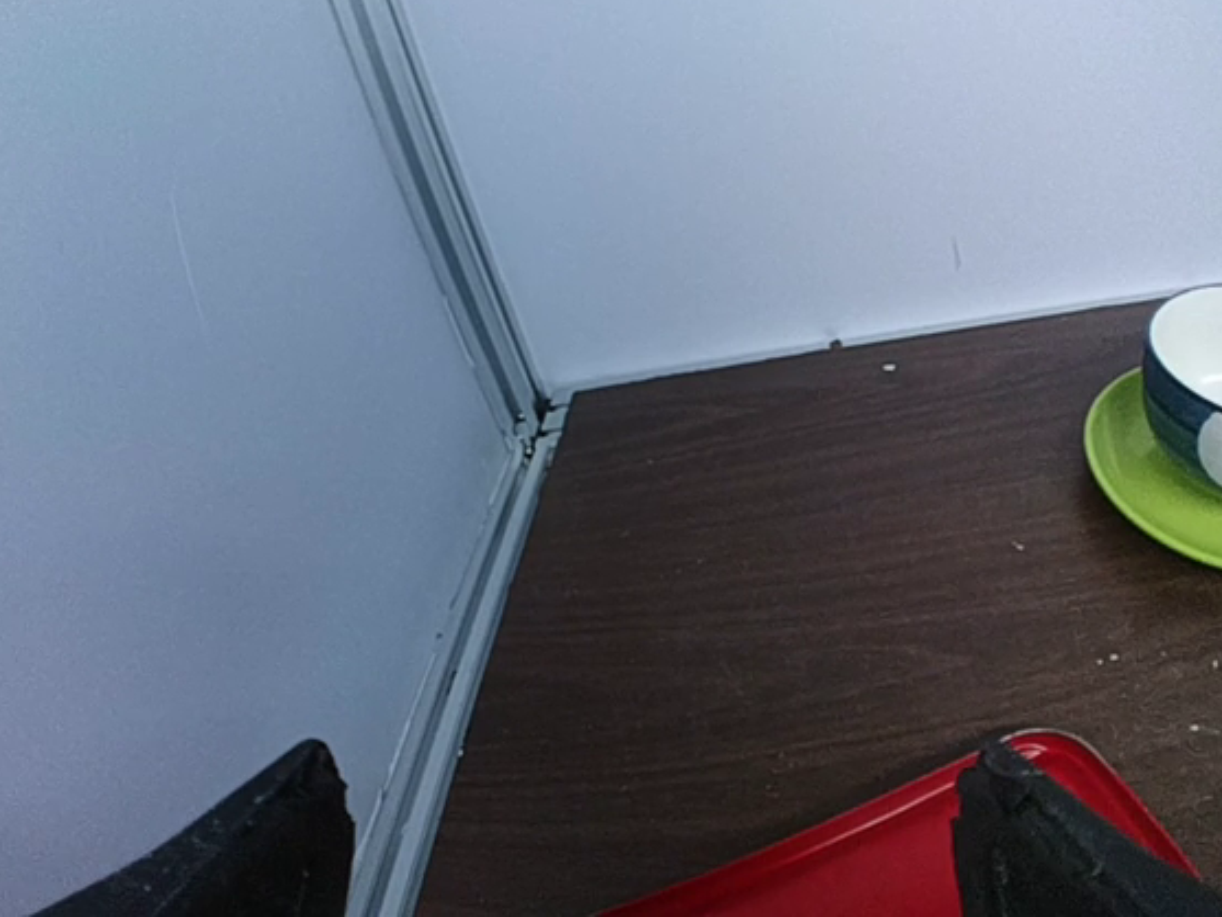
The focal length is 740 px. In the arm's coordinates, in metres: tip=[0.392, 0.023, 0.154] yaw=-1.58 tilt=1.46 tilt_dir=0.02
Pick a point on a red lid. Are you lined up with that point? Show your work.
Red lid: pixel (845, 847)
Going straight down, the gripper lands: below the image
Gap right in the image ≈ 0.028 m
Gap up in the image ≈ 0.051 m
Image right, in the arm's axes = (cos(yaw), sin(yaw)) = (cos(-1.58), sin(-1.58)) = (-0.009, -1.000)
Image up, in the arm's axes = (-sin(yaw), cos(yaw)) = (1.000, -0.009)
Move = gap right × image right + gap up × image up = 0.028 × (-0.009, -1.000) + 0.051 × (1.000, -0.009) = (0.051, -0.028) m
Target = tip + move = (0.392, 0.023) + (0.051, -0.028) = (0.443, -0.005) m
Length of the move = √(0.051² + (-0.028)²) = 0.058 m
Lined up (within 0.02 m)? 0.058 ≥ 0.02, so no
